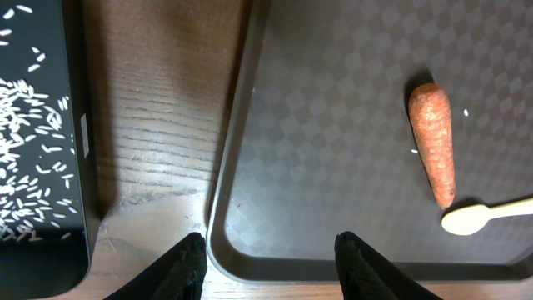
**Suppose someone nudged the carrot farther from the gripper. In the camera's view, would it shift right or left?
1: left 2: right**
2

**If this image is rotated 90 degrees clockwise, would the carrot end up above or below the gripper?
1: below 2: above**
1

